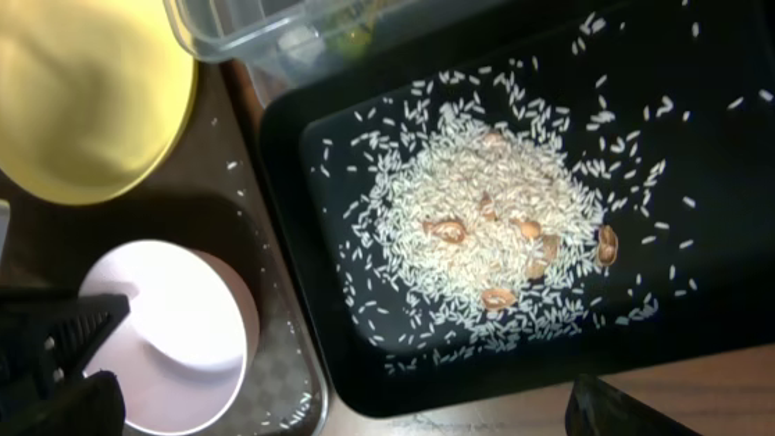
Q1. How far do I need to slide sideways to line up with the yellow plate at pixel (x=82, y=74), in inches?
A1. Should be 7.1 inches left.

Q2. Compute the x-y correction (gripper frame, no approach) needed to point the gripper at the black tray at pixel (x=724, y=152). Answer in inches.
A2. Go 7.7 inches right and 0.8 inches up.

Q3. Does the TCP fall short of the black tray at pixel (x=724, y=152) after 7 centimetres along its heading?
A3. Yep

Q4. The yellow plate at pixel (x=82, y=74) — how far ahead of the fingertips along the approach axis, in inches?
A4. Around 10.3 inches to go.

